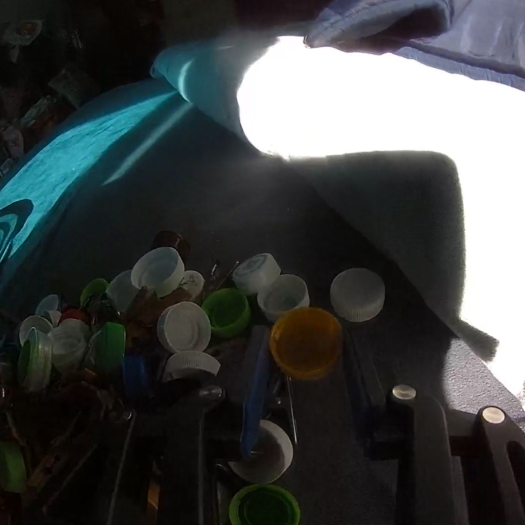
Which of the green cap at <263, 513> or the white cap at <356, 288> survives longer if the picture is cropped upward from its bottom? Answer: the white cap
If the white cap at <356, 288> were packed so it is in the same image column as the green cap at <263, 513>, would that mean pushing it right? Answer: no
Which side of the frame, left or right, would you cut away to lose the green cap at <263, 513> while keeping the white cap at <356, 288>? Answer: left
